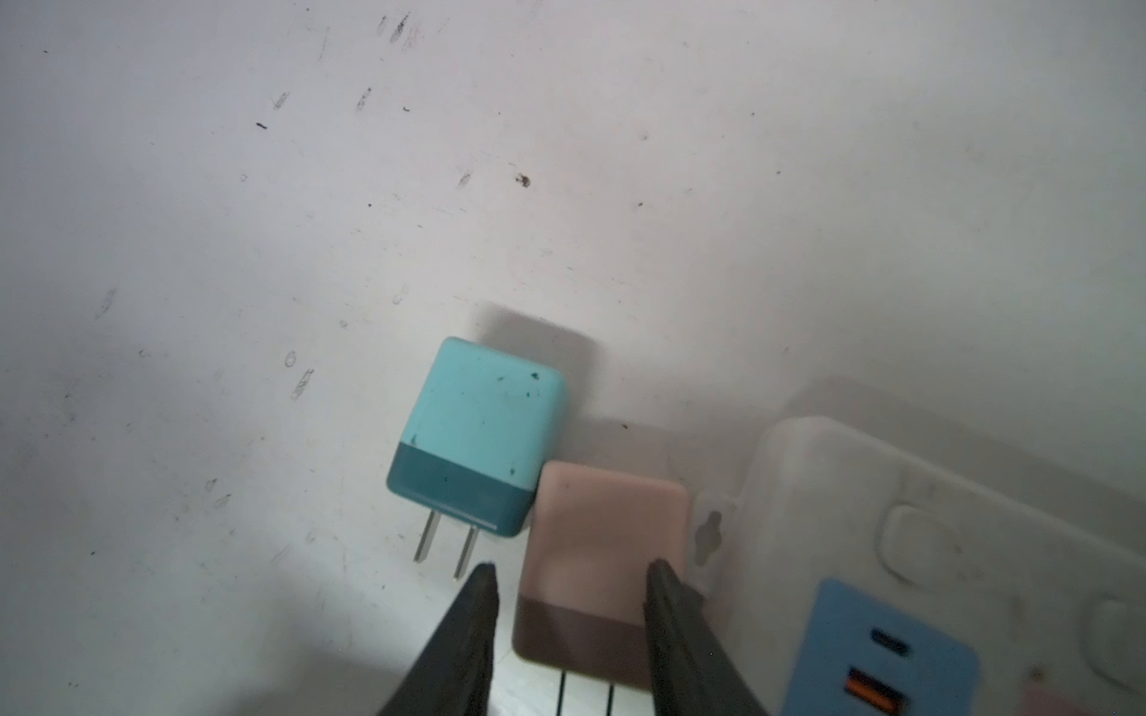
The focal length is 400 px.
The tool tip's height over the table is 33 millimetres.
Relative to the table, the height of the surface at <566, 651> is 30 millimetres.
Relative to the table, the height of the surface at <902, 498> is 31 millimetres.
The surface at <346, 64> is 0 millimetres above the table.
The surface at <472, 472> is 27 millimetres above the table.
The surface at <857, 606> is 30 millimetres above the table.
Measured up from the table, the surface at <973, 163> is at 0 millimetres.
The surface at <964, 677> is 30 millimetres above the table.
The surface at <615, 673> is 30 millimetres above the table.
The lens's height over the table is 136 millimetres.
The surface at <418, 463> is 26 millimetres above the table.
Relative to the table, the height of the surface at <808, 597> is 30 millimetres.
